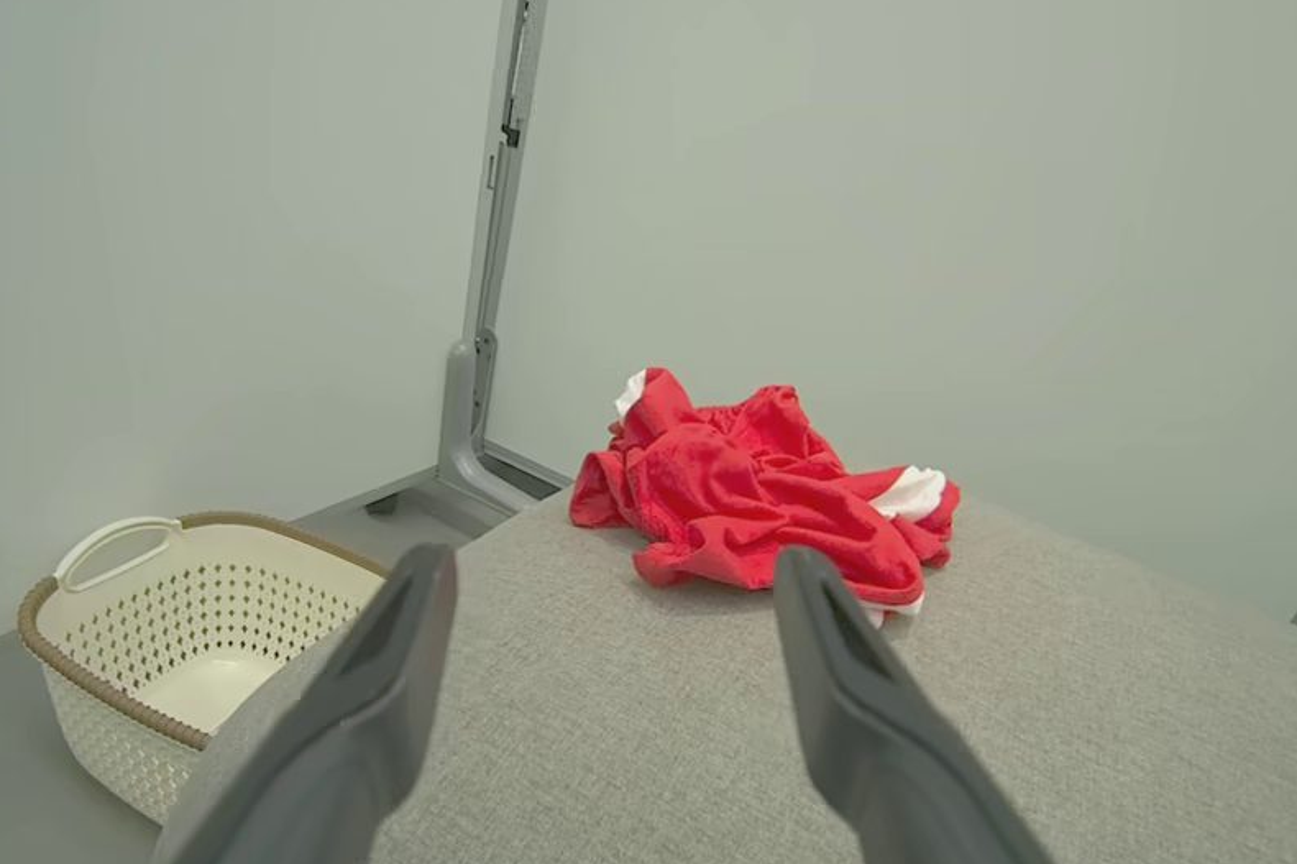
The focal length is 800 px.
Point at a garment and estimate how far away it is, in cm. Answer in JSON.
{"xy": [760, 500], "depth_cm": 39.6}
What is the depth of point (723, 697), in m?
0.316
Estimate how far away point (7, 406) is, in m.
0.568
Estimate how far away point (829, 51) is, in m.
0.785
